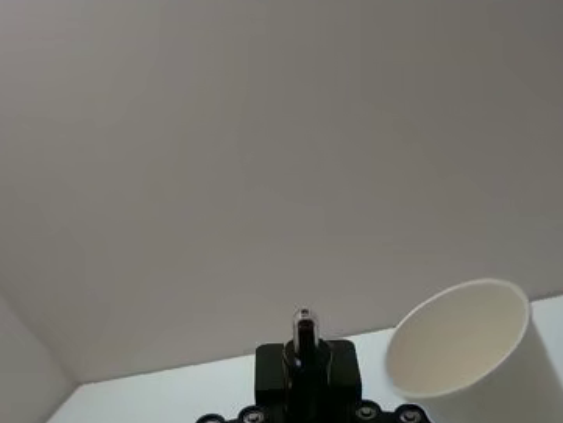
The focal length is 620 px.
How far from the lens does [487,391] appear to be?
0.286 meters

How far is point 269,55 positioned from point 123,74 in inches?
5.96

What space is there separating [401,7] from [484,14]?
54mm

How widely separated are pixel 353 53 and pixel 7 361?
664 millimetres

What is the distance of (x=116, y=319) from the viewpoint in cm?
79.6

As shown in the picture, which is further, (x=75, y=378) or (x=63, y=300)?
(x=75, y=378)

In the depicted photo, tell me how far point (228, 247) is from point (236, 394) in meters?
0.157

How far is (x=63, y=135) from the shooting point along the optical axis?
0.627 metres

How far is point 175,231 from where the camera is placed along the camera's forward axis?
0.640 m

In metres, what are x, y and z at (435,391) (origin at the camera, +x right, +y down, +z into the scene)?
(0.088, 0.103, 0.356)

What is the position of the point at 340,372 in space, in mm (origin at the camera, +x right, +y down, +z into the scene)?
(15, 41, 159)

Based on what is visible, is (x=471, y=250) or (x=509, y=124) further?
(x=471, y=250)

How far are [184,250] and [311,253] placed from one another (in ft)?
0.495

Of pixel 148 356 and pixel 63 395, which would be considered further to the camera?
pixel 63 395

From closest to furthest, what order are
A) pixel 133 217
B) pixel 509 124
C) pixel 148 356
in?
1. pixel 509 124
2. pixel 133 217
3. pixel 148 356

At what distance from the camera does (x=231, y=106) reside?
51.3cm

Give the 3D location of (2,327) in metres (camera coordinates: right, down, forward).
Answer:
(-0.380, 0.157, 0.847)

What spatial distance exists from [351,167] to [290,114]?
0.065 meters

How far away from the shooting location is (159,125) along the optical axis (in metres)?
0.562

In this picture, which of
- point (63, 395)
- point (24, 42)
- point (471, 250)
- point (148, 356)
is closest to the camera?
point (471, 250)

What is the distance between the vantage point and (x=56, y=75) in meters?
0.581

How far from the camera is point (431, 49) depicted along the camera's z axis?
408 millimetres

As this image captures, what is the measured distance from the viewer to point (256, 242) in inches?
23.50
